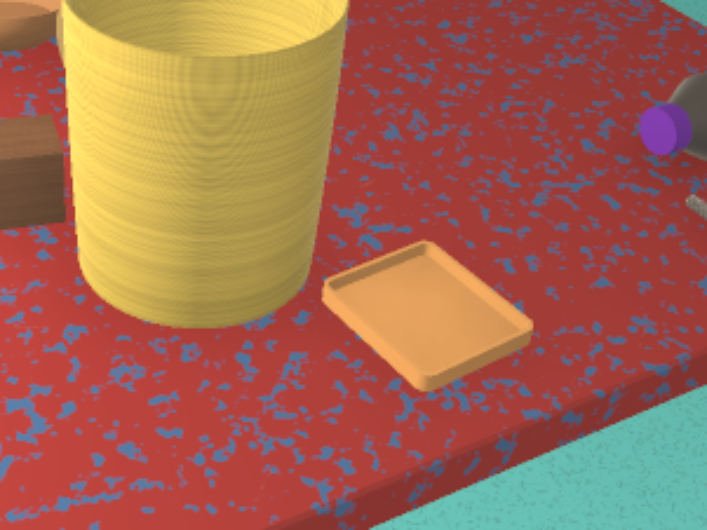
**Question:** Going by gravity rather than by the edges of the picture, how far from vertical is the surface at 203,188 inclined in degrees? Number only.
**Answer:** 2

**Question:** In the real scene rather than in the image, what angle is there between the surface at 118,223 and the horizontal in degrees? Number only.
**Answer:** 88

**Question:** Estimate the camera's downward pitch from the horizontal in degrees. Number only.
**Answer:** 38

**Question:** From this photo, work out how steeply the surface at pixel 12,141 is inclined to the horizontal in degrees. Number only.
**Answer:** 0

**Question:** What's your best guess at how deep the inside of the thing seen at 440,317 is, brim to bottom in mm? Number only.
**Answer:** 8

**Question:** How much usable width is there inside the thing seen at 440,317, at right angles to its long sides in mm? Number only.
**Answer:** 70

